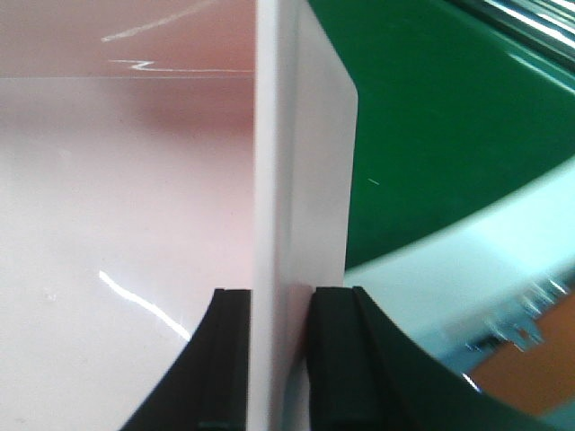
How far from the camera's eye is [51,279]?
8.64 inches

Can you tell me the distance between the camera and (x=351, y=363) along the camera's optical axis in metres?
0.079

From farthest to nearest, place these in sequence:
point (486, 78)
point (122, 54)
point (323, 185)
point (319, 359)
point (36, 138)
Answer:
point (486, 78)
point (36, 138)
point (122, 54)
point (323, 185)
point (319, 359)

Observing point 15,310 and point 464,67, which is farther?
point 464,67

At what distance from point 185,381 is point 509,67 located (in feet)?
1.297

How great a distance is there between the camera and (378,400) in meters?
0.073

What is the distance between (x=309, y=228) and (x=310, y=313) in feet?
0.077

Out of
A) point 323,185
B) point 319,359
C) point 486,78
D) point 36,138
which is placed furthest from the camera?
point 486,78

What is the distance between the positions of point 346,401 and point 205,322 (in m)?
0.039

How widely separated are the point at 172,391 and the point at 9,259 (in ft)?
0.636

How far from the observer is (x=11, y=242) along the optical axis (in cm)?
22.5

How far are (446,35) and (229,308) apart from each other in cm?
38.2

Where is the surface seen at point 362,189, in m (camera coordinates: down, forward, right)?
(-0.010, 0.367, 0.060)

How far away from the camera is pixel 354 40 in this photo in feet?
1.361

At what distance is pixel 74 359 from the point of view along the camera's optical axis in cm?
21.5

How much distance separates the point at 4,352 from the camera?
8.81 inches

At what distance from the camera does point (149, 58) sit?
197 mm

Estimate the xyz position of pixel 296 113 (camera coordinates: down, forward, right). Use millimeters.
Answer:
(-22, 108, 2)

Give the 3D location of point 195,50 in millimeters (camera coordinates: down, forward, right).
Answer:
(-65, 193, -40)

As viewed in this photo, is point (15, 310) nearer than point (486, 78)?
Yes

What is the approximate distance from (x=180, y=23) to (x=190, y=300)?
0.404 ft

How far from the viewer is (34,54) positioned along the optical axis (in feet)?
0.654

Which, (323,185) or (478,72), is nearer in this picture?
(323,185)
